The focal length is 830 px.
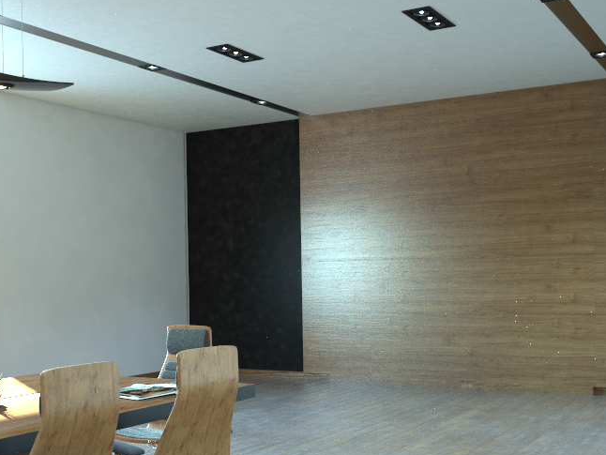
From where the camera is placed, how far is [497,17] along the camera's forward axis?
7.45 m

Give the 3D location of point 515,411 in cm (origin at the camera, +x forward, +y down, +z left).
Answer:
(861, 194, -224)

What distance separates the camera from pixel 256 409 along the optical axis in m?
9.07

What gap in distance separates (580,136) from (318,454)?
5.37 meters

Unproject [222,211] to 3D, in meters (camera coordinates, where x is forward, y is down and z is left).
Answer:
(12.61, -0.23, 1.21)

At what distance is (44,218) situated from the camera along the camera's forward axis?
10528 mm

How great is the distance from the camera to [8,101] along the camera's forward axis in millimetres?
10171

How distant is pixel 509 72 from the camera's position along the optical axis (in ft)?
31.0

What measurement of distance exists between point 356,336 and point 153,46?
4.94 m

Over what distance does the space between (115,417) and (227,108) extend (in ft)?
26.7

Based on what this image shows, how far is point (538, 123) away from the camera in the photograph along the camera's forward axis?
10.1 metres

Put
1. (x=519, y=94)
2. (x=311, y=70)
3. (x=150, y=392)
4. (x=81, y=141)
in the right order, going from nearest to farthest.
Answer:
(x=150, y=392) → (x=311, y=70) → (x=519, y=94) → (x=81, y=141)

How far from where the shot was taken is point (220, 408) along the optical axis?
407 centimetres

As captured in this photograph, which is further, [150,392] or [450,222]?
[450,222]

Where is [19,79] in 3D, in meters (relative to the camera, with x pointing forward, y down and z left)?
(4.58, -0.79, 1.53)

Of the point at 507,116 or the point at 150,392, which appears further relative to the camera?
the point at 507,116

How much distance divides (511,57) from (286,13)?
2784 mm

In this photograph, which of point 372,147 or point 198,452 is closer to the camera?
point 198,452

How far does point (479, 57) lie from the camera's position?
8800 millimetres

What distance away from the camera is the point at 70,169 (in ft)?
36.0

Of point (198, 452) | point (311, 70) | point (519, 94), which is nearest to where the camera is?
point (198, 452)

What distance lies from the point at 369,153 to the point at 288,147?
1.35 m

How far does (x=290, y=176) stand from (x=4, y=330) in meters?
4.45
